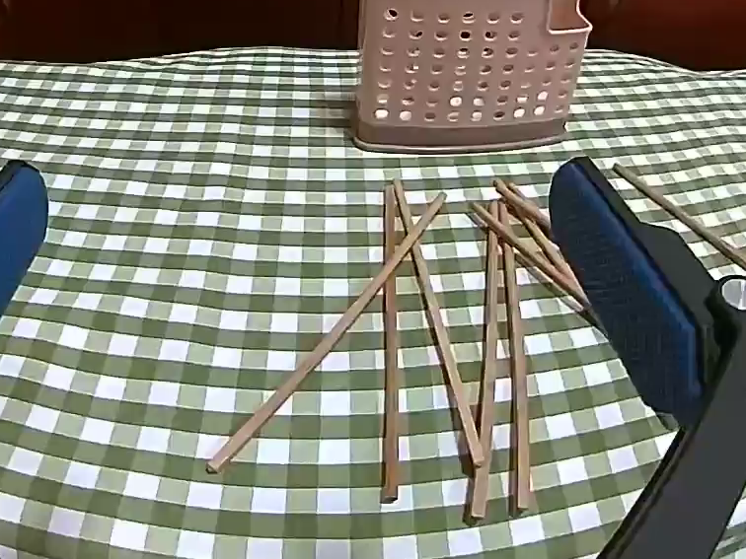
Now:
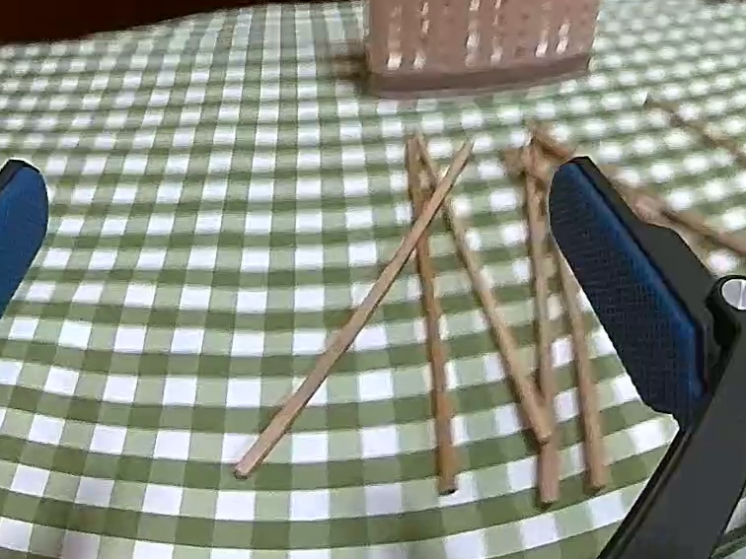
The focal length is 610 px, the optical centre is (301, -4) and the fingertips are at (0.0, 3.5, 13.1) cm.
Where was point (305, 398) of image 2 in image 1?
[274, 407]
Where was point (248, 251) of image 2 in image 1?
[233, 277]
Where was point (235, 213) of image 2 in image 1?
[224, 241]
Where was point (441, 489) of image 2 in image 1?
[384, 497]
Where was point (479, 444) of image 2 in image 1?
[420, 462]
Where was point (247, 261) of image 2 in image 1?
[232, 285]
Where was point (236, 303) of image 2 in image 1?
[219, 321]
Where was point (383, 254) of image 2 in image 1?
[354, 289]
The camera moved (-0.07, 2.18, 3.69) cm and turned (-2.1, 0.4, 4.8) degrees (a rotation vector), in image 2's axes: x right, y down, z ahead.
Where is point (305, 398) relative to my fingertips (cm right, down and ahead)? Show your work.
Same point in image 1: (274, 407)
Lens distortion: too large to triangulate
Depth ≈ 22.6 cm
Right of the camera ≈ 0.2 cm
Down from the camera ≈ 17.7 cm
Offset = (right, down, depth) − fingertips = (0.2, 17.7, 22.6) − (0.0, 3.5, 13.1) = (0.2, 14.2, 9.5) cm
Is that point where the fingertips would close? no
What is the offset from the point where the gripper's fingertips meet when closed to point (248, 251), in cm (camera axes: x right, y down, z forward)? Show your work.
Same point in image 1: (233, 277)
Lens distortion: too large to triangulate
Depth ≈ 31.8 cm
Right of the camera ≈ -3.0 cm
Down from the camera ≈ 14.3 cm
Offset = (right, down, depth) − fingertips = (-3.0, 14.3, 31.8) − (0.0, 3.5, 13.1) = (-3.0, 10.8, 18.7) cm
Is that point where the fingertips would close? no
